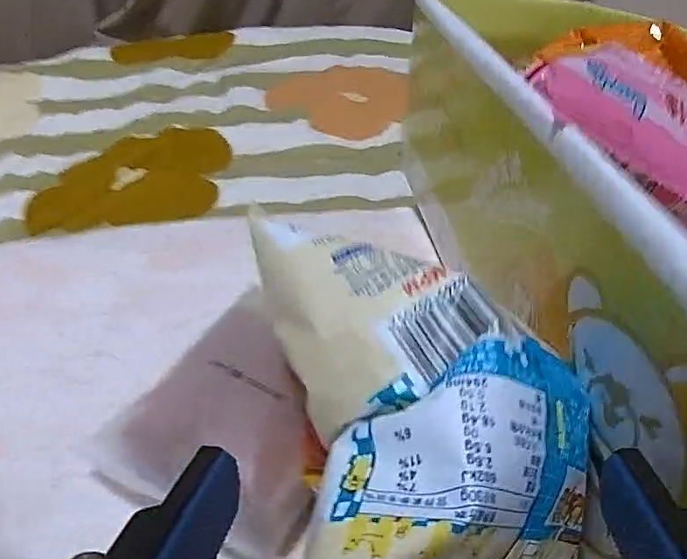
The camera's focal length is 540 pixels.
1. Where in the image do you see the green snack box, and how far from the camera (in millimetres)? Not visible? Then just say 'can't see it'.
x=503, y=207, 178 millimetres
